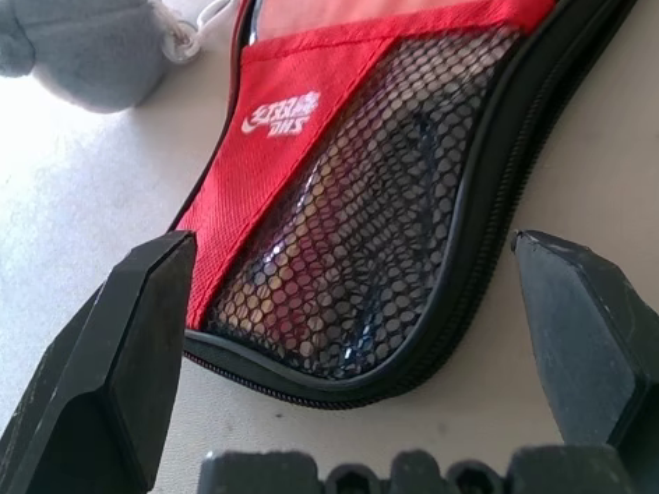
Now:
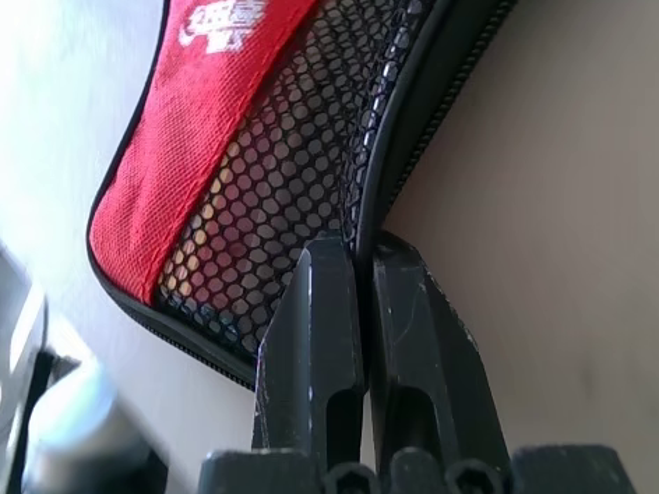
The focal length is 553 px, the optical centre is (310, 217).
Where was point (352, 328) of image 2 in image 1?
on the gripper
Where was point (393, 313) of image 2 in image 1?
on the gripper
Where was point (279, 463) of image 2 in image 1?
on the gripper
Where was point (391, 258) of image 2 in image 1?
on the gripper
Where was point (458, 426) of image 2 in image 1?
on the gripper
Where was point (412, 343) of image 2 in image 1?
on the gripper
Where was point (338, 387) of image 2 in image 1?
on the gripper
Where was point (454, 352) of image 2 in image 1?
on the gripper
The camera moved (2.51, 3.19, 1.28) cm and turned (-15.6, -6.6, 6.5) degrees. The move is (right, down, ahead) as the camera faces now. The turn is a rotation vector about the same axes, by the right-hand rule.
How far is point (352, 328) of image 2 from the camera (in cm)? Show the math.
Match in image 1: it moves with the camera, so can't triangulate
Depth ≈ 8.8 cm
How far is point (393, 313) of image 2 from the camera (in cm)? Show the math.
Match in image 1: it moves with the camera, so can't triangulate
Depth ≈ 9.1 cm
